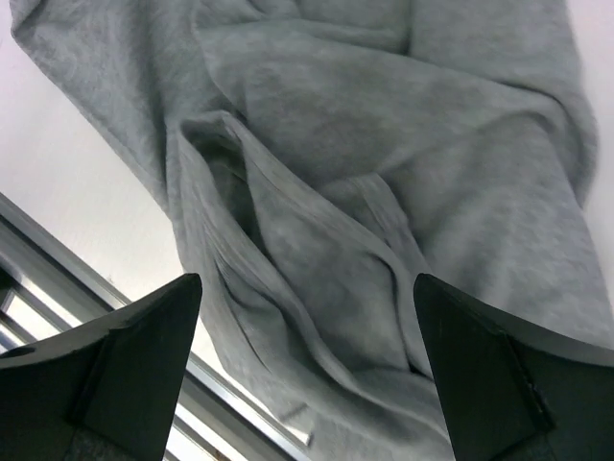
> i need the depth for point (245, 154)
Roughly 17.3 cm.
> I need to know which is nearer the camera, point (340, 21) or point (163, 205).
Point (340, 21), by the look of it.
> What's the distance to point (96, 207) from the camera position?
Close to 23.3 cm.
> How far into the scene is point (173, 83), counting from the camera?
It's about 20.6 cm away.
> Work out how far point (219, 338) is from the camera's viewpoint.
19.0 cm, roughly.
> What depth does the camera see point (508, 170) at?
17.4 cm from the camera.
